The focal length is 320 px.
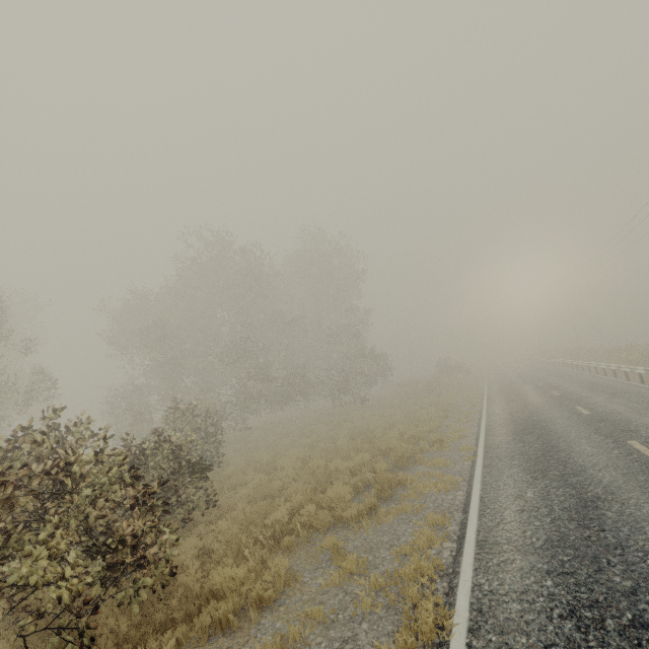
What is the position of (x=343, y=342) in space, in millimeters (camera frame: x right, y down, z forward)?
(1761, 1665, 30453)

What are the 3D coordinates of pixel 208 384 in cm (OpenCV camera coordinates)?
(-964, 501, 2694)

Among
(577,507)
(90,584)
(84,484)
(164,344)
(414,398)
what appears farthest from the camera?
(414,398)

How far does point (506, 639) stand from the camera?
136 inches

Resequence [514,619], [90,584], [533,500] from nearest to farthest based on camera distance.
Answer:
1. [514,619]
2. [90,584]
3. [533,500]

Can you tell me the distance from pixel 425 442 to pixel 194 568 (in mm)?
8916

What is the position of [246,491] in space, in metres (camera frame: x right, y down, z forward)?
(-2.53, 5.43, 10.57)

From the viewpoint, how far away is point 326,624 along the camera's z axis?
443 cm

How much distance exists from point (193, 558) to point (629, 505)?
321 inches

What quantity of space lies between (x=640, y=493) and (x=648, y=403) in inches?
357

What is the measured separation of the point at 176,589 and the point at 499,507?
620 centimetres

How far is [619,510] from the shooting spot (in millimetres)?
5320

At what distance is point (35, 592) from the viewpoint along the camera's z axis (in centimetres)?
457

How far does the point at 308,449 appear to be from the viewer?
50.3ft

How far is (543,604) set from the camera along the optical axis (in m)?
3.78

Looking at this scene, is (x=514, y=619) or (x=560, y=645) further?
(x=514, y=619)

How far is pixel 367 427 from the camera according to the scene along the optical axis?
16.5 m

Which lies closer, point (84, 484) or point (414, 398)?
point (84, 484)

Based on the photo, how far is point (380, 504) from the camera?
8.08m

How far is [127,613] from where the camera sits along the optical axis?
5.07 meters

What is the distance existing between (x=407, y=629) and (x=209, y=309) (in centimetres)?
2538

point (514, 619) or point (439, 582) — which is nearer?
point (514, 619)
